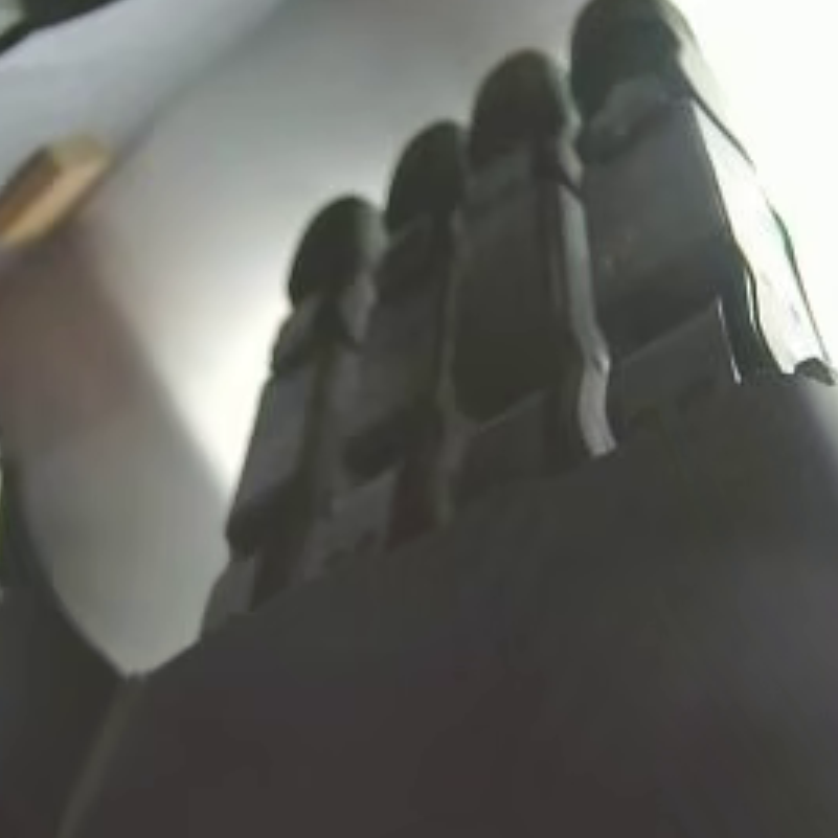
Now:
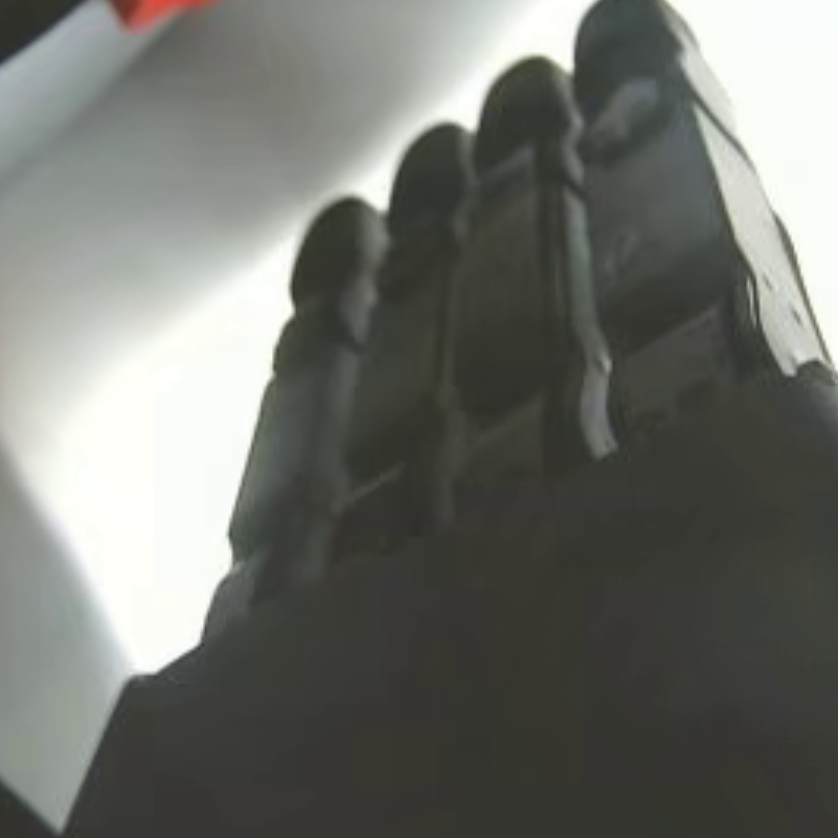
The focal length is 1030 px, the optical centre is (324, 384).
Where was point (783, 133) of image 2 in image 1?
out of view
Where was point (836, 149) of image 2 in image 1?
out of view
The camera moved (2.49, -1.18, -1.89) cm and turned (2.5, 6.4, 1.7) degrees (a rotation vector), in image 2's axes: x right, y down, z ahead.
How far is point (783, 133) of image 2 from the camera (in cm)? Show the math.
Match in image 1: out of view, so can't triangulate
Depth: about 40.4 cm
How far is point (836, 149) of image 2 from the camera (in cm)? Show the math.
Match in image 1: out of view, so can't triangulate
Depth: about 40.0 cm
